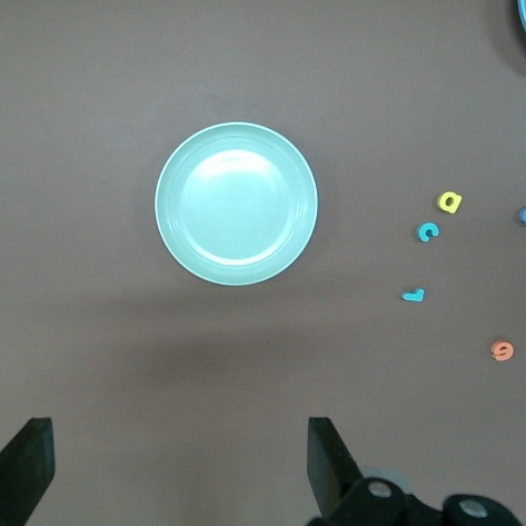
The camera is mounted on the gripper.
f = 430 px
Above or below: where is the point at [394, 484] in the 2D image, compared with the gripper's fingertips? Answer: Below.
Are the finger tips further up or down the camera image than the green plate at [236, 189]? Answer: Down.
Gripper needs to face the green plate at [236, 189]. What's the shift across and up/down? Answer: Right by 43 mm; up by 122 mm.
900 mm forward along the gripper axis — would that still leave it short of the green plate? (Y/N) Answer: N.
